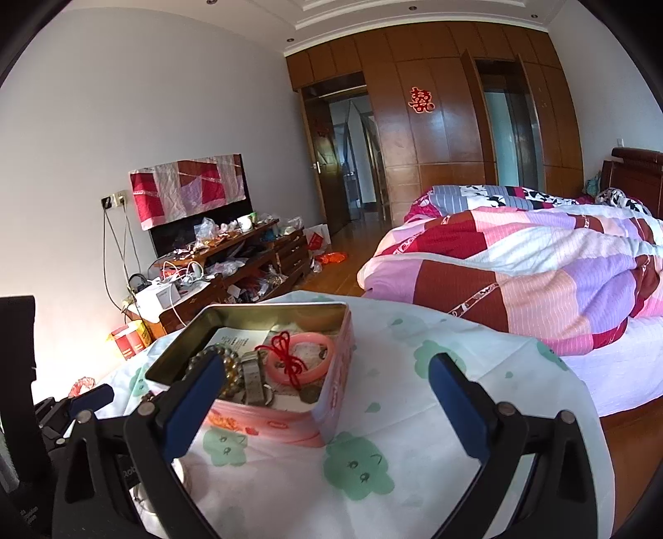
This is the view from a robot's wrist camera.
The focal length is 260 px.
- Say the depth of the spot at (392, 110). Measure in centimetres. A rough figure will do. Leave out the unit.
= 226
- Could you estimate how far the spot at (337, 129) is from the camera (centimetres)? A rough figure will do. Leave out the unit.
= 349
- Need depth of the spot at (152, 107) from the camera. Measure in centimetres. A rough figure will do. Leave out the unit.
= 109
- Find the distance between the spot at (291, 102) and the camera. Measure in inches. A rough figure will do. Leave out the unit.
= 99
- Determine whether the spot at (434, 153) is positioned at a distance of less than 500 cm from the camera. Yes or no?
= Yes
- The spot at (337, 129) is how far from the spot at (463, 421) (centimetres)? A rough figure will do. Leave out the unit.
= 422
